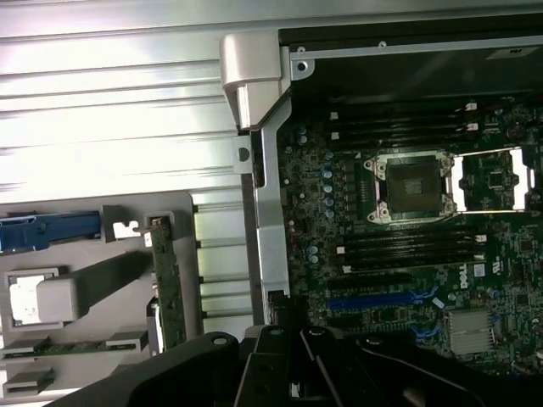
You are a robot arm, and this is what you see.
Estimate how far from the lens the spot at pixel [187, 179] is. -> It's 36.9 cm away.
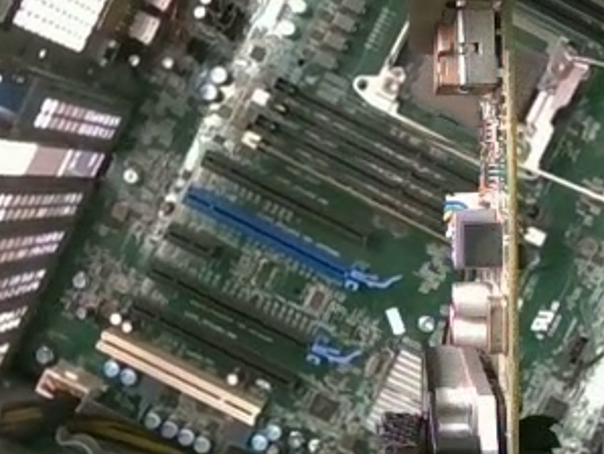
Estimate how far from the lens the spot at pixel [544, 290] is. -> It's 39.0 cm away.
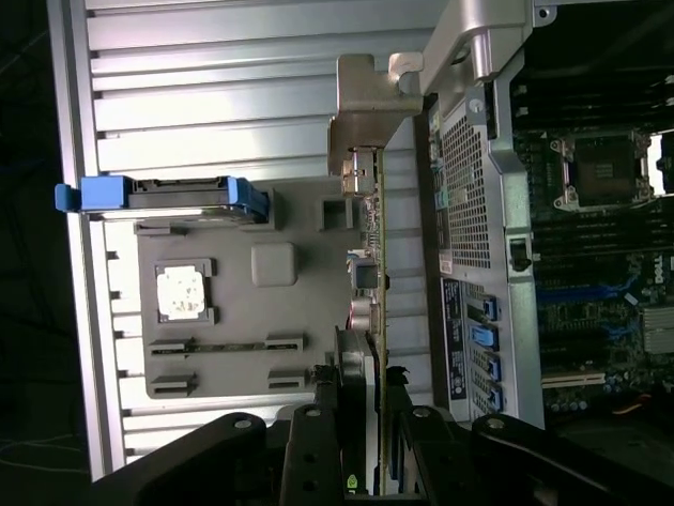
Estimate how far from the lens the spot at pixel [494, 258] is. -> It's 27.2 cm away.
